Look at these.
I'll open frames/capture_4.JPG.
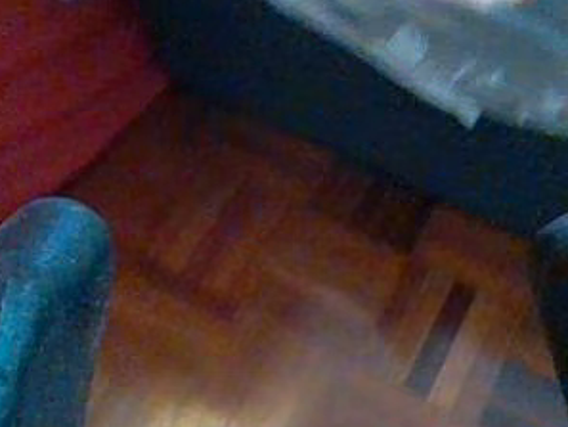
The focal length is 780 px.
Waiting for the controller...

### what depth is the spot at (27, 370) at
about 2.7 in

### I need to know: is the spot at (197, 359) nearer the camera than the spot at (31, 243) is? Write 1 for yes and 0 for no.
0

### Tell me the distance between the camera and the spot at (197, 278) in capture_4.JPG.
about 33.0 in

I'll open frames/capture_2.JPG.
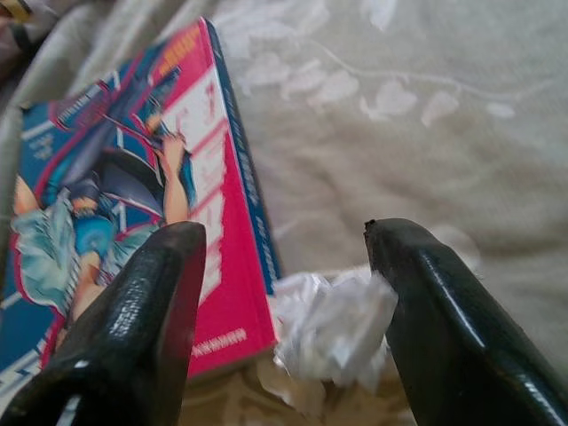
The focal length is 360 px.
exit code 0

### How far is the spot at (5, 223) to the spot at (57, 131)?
about 2.8 in

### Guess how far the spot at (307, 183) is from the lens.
about 6.7 in

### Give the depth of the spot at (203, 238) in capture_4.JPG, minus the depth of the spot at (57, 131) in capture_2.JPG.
24.2 in

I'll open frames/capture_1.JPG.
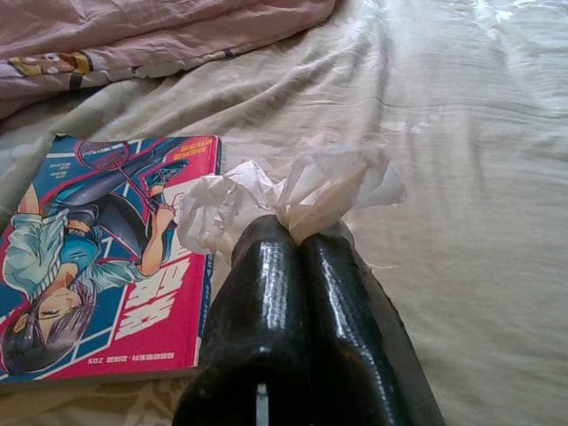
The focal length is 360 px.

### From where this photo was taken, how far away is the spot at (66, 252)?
about 10.0 in

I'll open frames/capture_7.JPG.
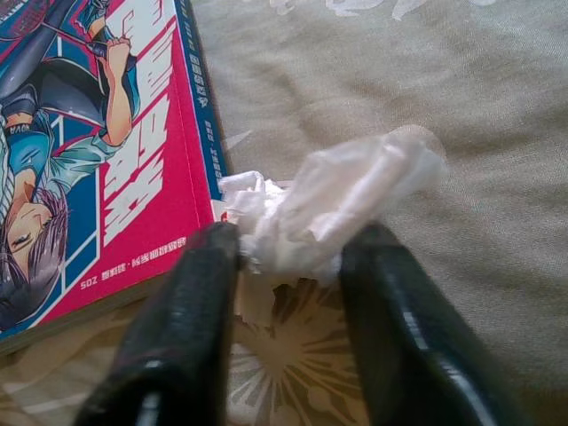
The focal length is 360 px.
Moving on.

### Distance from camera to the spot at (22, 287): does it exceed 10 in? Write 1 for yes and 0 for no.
0

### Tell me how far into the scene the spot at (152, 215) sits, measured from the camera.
about 5.1 in

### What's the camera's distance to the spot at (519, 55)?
about 4.6 in

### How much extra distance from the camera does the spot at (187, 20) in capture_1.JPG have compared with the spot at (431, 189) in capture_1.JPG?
about 5.7 in

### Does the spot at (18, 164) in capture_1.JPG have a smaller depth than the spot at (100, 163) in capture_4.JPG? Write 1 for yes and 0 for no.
1

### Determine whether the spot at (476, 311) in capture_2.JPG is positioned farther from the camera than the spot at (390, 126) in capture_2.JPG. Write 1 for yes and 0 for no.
0

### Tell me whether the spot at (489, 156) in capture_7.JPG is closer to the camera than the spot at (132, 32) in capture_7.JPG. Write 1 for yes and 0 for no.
1

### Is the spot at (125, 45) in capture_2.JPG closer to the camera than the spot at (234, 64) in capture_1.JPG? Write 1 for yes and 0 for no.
1

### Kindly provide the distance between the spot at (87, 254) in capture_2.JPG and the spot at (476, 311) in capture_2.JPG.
about 7.3 in

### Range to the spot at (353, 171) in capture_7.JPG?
about 4.0 in

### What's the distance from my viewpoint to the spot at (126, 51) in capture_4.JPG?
about 33.5 in

